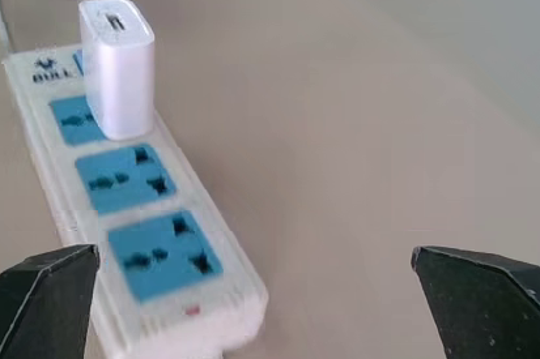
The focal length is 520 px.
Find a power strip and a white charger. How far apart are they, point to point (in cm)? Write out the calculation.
Power strip: at (178, 295), depth ≈ 17.7 cm
White charger: at (117, 37), depth ≈ 19.4 cm
Offset across the image ≈ 9.7 cm
Depth offset = 19.4 - 17.7 = 1.7 cm
Total distance = √(offset across the image² + depth offset²) = √(9.7² + 1.7²) = 9.8 cm
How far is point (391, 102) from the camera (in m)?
0.322
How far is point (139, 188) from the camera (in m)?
0.205
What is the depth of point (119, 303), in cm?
17.2
